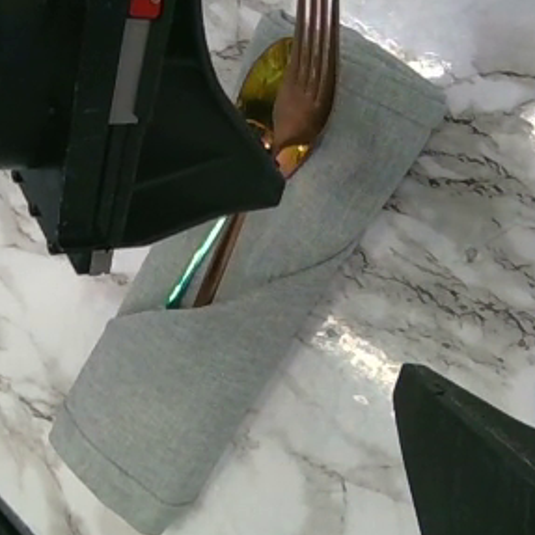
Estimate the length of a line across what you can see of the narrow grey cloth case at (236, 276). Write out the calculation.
True span ≈ 25.1 cm
Endpoints: (96, 494), (382, 51)
Span in the image = √((382 − 96)² + (494 − 51)²) = 527 px
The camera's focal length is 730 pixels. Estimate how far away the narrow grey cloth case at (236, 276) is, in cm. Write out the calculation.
Depth = focal length × true span / span in the image = 730 × 25.1 / 527 = 34.8 cm
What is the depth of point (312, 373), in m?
0.334
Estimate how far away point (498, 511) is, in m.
0.097
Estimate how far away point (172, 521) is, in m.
0.369
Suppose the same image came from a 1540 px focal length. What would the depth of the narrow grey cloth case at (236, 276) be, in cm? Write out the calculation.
Depth = focal length × true span / span in the image = 1540 × 25.1 / 527 = 73.3 cm
